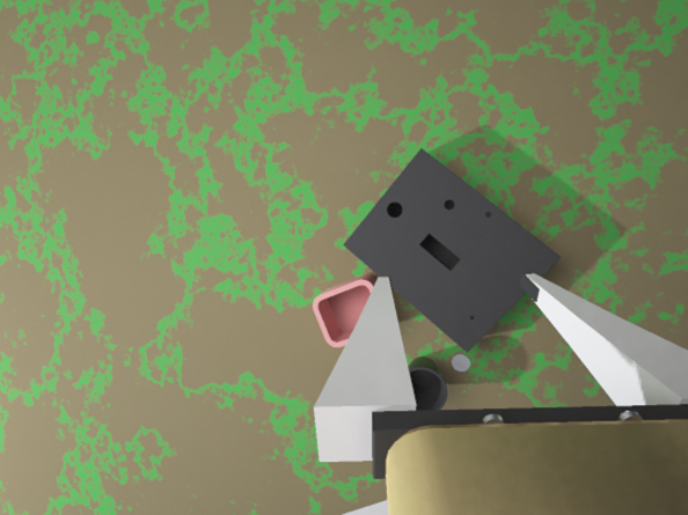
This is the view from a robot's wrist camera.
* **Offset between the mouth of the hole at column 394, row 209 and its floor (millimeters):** 30
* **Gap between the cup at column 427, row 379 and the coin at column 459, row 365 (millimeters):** 17
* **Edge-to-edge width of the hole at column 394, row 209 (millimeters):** 18
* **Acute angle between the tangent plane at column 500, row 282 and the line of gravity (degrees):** 90
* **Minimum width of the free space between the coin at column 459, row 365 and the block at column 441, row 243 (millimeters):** 17
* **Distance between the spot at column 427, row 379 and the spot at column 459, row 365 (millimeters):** 41
